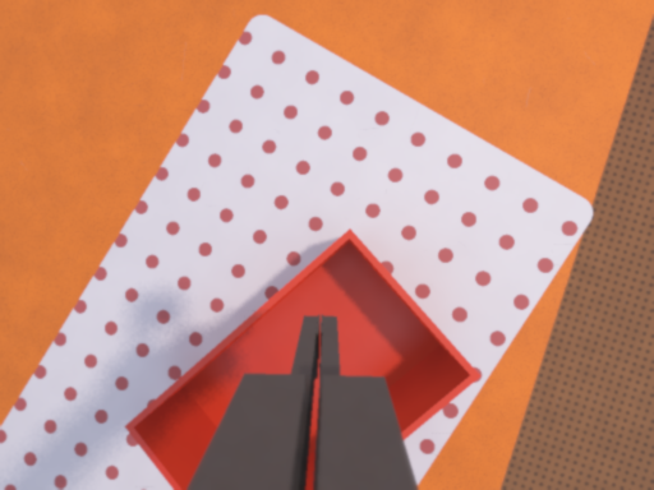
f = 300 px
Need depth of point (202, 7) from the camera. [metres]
I'd estimate 0.320 m.
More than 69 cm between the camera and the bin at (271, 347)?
no
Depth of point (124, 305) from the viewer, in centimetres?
Roughly 31.9 cm from the viewpoint.
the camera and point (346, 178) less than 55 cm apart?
yes
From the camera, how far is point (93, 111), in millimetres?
I'd estimate 327 mm.
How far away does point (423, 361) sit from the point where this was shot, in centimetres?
It's roughly 28.7 cm from the lens.
